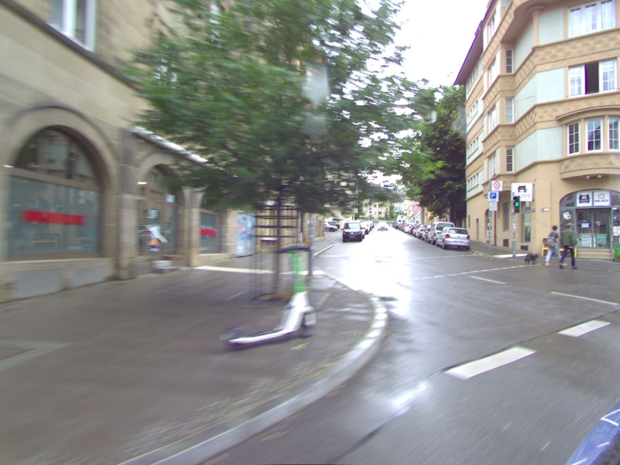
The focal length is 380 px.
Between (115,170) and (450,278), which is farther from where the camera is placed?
(450,278)

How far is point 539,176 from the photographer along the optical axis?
21640mm

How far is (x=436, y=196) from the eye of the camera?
4446 cm

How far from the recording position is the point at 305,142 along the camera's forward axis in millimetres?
6690

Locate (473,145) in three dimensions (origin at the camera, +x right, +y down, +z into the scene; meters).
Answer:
(15.72, -8.07, 37.17)

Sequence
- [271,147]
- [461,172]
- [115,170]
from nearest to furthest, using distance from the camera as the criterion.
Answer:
1. [271,147]
2. [115,170]
3. [461,172]

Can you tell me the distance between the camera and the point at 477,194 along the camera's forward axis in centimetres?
3534

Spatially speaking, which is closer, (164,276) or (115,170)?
(115,170)

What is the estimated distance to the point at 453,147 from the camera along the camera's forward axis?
4050cm

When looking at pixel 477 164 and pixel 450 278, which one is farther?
pixel 477 164

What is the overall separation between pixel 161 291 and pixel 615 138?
27.3 m

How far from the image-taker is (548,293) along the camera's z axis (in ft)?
30.8

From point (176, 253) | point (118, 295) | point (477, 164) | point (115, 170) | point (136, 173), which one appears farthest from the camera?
point (477, 164)

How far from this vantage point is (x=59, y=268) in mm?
7550

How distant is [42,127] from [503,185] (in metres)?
22.1

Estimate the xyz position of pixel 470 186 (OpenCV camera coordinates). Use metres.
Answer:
(15.88, -4.37, 38.29)

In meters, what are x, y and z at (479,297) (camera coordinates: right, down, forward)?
(3.78, 1.40, 8.68)

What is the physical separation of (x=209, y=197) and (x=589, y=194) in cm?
2107

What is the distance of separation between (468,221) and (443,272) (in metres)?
28.1

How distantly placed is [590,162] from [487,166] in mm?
9233

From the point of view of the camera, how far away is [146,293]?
7827mm

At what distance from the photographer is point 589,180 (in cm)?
2041

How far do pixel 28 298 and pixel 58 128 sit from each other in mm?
3327
